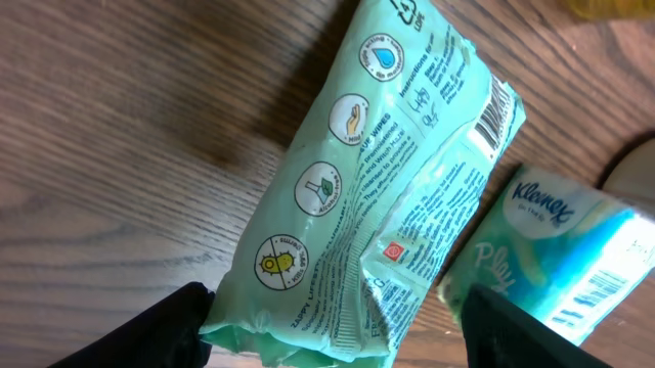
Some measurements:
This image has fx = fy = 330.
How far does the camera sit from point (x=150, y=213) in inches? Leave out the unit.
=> 5.1
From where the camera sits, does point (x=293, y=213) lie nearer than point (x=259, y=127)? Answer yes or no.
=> Yes
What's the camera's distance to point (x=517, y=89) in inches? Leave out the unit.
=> 5.3
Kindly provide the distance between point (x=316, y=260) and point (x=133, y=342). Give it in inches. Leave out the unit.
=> 1.5
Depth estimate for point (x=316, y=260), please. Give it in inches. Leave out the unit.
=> 3.0
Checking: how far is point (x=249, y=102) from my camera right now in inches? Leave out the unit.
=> 4.8
